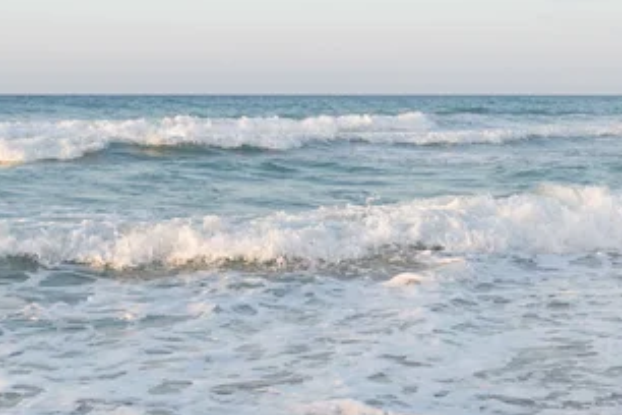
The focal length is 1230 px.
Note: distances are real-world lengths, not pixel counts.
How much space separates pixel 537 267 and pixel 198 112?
41029 millimetres

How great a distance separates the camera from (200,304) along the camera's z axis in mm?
9515

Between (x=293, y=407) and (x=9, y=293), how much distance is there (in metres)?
4.43

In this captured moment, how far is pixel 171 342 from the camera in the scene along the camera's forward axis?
807 cm

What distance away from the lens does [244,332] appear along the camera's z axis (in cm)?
840

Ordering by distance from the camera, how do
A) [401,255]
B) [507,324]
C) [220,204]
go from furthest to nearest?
[220,204] > [401,255] > [507,324]

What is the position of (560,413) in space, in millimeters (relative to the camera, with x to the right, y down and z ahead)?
(1263, 1045, 6155)

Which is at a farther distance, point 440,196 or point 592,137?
point 592,137

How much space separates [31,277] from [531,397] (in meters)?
5.61

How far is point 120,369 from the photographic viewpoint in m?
7.30

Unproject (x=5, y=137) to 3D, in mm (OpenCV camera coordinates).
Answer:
(-6317, -1434, 26167)

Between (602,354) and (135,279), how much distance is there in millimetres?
4679

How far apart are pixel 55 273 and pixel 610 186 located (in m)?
10.3

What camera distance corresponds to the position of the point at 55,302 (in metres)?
9.71

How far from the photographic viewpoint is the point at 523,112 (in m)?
53.5

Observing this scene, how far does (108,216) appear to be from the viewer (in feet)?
46.3

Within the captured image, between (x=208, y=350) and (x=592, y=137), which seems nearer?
(x=208, y=350)

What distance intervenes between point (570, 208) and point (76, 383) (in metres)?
8.94

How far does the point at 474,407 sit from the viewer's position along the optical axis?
6.32 m

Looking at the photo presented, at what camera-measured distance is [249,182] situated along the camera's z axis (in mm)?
19086

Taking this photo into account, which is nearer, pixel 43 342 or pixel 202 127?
pixel 43 342

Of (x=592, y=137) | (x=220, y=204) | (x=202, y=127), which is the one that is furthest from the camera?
(x=592, y=137)

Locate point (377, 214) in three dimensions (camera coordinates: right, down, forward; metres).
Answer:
(0.75, 0.08, 13.97)
